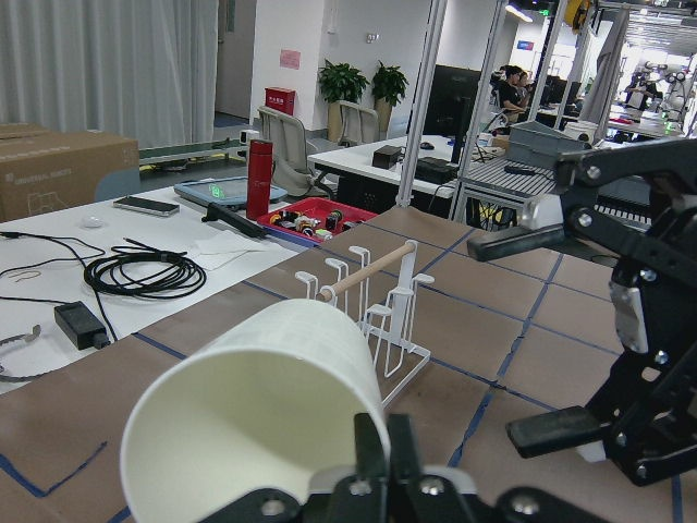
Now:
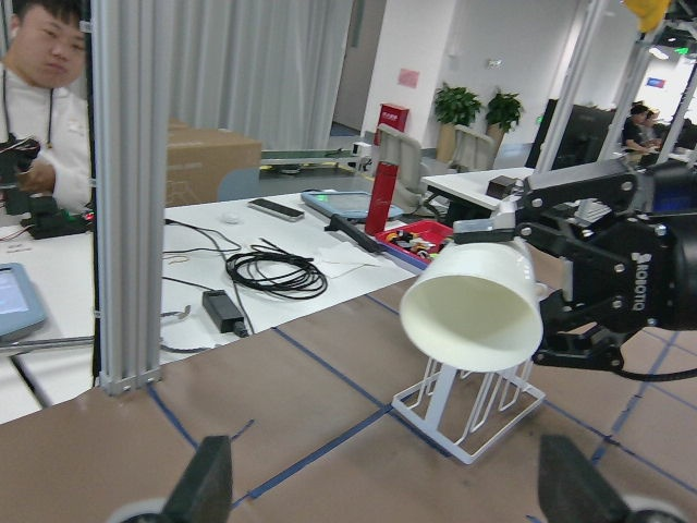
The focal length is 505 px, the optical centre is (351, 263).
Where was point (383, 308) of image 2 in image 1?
[261, 292]
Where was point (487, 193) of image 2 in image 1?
[373, 164]
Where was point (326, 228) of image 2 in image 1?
[203, 219]
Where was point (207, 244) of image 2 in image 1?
[63, 254]
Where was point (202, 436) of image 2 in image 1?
[40, 474]
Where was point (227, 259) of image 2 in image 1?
[86, 267]
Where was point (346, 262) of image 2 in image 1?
[227, 251]
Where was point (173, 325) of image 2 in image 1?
[19, 350]
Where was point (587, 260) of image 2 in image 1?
moved
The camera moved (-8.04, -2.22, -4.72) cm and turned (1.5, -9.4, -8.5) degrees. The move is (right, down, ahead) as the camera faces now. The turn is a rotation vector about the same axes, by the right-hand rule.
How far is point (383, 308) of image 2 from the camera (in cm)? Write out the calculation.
In image 1: (261, 292)
Lens distortion: small
Without the rotation = (261, 292) rotated by (-1.5, 9.4, 8.5) degrees = (340, 297)
Shift in x = 340 − 383 = -43 px
Pixels from centre = 340 − 351 = -11 px
Depth = (focal length × move right − pixels from centre × move ahead) / shift = (505 × (-8.04) − (-11) × (-4.72)) / (-43) = (-4060.2 − 51.92) / (-43) = -4112.12 / (-43) = 95.6 cm
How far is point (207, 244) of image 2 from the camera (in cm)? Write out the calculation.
In image 1: (63, 254)
Lens distortion: small
Without the rotation = (63, 254) rotated by (-1.5, 9.4, 8.5) degrees = (167, 234)
Shift in x = 167 − 207 = -40 px
Pixels from centre = 167 − 351 = -184 px
Depth = (focal length × move right − pixels from centre × move ahead) / shift = (505 × (-8.04) − (-184) × (-4.72)) / (-40) = (-4060.2 − 868.48) / (-40) = -4928.68 / (-40) = 123.2 cm
